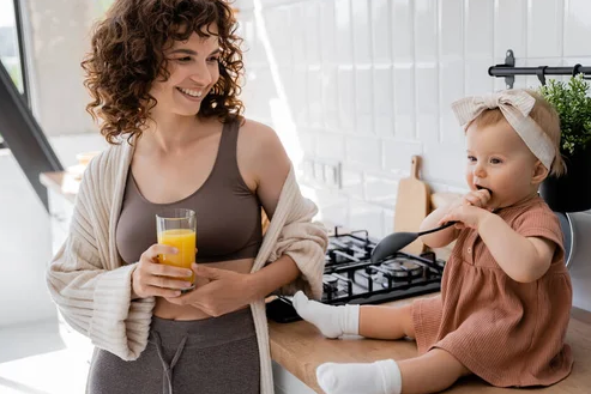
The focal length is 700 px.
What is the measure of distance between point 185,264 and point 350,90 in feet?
3.54

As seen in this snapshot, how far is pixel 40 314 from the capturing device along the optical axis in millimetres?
4189

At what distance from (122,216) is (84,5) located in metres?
3.13

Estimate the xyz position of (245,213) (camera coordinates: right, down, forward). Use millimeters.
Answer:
(-103, 34, 1434)

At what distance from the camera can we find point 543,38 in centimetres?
149

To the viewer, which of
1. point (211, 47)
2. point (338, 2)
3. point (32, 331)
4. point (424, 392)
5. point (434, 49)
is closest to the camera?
point (424, 392)

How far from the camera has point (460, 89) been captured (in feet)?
5.70

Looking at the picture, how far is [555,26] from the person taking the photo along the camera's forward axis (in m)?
1.45

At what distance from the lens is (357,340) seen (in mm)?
1359

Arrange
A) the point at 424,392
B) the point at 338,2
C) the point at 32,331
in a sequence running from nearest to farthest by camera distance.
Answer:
the point at 424,392 < the point at 338,2 < the point at 32,331

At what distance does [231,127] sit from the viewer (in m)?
1.48

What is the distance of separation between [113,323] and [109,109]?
44 cm

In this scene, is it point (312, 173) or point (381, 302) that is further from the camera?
point (312, 173)

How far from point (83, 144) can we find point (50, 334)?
1.12 m

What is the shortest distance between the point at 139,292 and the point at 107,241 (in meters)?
0.19

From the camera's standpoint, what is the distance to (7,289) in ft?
13.4

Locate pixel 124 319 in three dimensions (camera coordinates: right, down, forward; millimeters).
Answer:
(-340, 243, 1399)

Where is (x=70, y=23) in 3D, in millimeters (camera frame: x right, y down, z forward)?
(-1339, -1034, 4195)

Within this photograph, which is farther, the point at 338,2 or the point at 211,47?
the point at 338,2

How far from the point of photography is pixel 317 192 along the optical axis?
2.51 metres

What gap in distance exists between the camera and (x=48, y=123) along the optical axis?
4194mm

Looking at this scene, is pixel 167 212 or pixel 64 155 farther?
pixel 64 155

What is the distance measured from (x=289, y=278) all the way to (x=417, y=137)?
67 cm
